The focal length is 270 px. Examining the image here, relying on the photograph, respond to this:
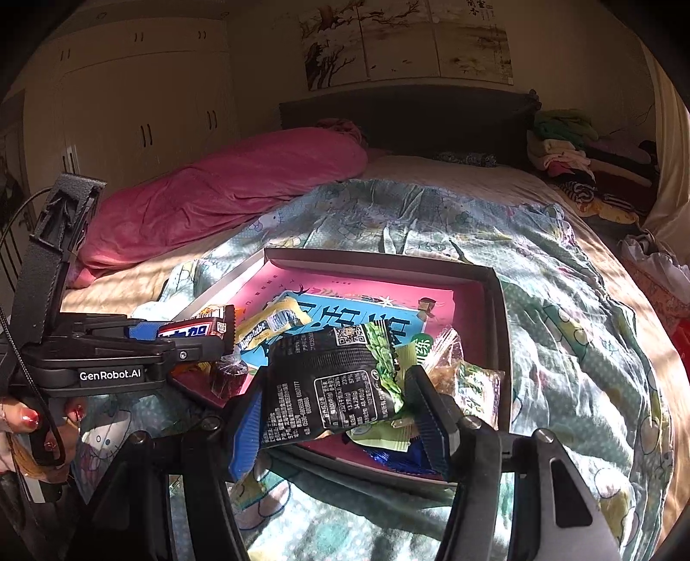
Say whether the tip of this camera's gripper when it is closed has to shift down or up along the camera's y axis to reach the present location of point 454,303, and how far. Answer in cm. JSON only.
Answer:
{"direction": "up", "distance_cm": 3.5}

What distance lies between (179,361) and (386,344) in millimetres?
123

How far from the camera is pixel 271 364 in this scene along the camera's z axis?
110mm

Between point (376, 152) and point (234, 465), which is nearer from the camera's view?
point (234, 465)

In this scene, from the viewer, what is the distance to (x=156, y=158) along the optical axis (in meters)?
1.65

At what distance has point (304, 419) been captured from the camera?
9.5 centimetres

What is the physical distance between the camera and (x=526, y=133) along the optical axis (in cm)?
121.3

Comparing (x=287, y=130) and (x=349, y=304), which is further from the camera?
(x=287, y=130)

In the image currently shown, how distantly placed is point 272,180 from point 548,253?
0.73 metres

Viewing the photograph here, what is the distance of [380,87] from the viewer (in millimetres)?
1576

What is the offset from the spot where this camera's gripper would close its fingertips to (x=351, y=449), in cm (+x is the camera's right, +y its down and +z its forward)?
(0.4, 4.9, 0.8)

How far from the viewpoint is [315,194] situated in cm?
63.9

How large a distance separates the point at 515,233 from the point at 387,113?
1815mm

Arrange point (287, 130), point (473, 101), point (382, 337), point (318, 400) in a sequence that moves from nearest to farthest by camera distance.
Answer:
1. point (318, 400)
2. point (382, 337)
3. point (287, 130)
4. point (473, 101)

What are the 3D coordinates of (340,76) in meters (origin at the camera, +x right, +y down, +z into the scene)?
(-0.011, -1.990, 1.702)

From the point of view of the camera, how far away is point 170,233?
546 millimetres

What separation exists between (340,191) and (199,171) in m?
0.42

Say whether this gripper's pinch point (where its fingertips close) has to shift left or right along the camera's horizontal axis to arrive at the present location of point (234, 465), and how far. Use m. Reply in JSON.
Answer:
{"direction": "left", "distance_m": 0.033}

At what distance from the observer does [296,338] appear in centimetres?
11.5

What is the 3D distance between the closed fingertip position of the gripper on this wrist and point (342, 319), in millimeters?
127

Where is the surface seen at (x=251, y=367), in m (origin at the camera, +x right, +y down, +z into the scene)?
(-0.079, 0.057, 0.216)

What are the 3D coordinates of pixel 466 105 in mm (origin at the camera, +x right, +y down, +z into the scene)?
(887, -1407, 1345)

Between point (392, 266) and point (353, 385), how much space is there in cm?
21.8

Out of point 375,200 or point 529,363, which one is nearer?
point 529,363

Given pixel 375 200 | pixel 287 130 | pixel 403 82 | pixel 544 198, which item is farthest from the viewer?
pixel 403 82

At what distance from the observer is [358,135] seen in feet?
3.66

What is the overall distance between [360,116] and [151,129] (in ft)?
6.03
